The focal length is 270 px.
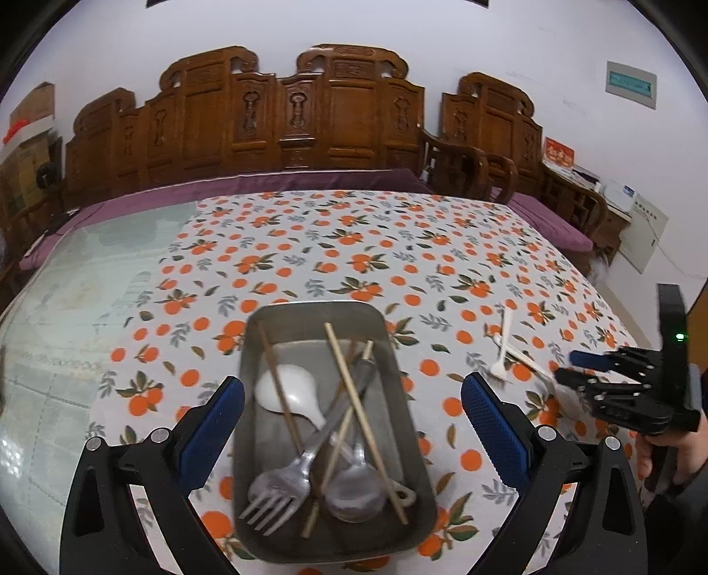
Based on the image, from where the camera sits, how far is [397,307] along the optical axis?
13.05 inches

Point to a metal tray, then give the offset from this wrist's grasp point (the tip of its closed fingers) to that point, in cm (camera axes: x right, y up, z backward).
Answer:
(305,316), offset (-4.6, 2.0, -12.7)

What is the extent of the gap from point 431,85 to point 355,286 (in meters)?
1.307

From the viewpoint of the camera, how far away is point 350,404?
0.712 ft

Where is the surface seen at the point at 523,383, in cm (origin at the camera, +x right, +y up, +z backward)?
(19.1, -9.3, -25.4)

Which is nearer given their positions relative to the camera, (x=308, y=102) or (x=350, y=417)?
(x=350, y=417)

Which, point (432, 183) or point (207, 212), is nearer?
point (207, 212)

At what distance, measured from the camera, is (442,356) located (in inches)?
11.00

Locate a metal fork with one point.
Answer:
(283,487)

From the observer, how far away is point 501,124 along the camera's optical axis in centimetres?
109.9

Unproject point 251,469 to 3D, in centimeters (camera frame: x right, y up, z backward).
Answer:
(-7.7, -12.7, -16.6)

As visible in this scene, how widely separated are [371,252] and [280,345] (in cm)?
21.8

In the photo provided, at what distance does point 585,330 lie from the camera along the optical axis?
0.323 metres

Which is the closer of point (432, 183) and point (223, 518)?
point (223, 518)

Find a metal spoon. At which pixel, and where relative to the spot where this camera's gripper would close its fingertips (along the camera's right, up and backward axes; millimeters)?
(354, 491), offset (1, -99, -27)

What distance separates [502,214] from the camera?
2.077ft

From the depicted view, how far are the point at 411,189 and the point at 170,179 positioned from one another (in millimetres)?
1144

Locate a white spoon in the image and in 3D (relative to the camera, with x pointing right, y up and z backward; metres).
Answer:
(287, 392), at (-0.054, -0.074, -0.210)

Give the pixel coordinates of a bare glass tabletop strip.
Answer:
[79, 301]

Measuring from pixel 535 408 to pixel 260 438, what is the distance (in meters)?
0.275

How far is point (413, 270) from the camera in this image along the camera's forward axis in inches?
15.44

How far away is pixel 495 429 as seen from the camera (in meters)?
0.079
